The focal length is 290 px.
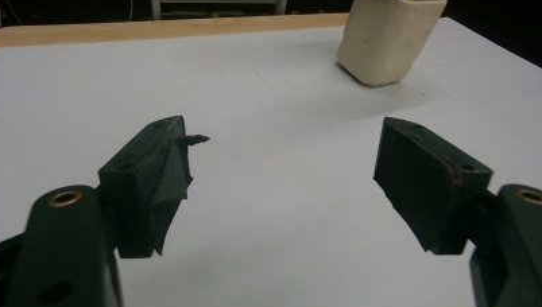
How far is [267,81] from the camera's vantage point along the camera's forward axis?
1.164 feet

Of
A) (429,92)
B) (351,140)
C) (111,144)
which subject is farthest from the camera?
(429,92)

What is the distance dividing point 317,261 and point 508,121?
0.353 m

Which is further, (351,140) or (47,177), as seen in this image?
(351,140)

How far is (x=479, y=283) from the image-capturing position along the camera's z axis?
71 mm

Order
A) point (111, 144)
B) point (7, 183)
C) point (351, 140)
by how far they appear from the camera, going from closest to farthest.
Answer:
point (7, 183), point (111, 144), point (351, 140)

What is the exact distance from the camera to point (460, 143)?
13.08 inches

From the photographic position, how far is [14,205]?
0.644 feet

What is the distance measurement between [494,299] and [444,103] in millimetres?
385

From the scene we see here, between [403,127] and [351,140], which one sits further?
[351,140]

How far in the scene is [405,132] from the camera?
95mm

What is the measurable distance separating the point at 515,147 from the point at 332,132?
228 mm

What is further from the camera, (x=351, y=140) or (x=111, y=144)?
(x=351, y=140)

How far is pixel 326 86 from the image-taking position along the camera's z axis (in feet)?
1.210

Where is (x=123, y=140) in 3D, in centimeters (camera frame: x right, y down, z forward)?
(-12.8, -1.1, 25.3)

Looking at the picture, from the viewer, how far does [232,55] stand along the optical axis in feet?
1.265

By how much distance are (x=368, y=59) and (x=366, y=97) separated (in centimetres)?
4.5

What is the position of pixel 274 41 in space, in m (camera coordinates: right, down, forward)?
(0.005, -0.167, 0.435)

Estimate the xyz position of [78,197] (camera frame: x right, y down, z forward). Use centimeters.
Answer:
(-4.7, 1.1, 7.0)

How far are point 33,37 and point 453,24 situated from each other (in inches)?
29.58

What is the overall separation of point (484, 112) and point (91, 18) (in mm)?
1816

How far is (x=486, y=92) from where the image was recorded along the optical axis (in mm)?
434

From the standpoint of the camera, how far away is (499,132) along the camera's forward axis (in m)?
0.363
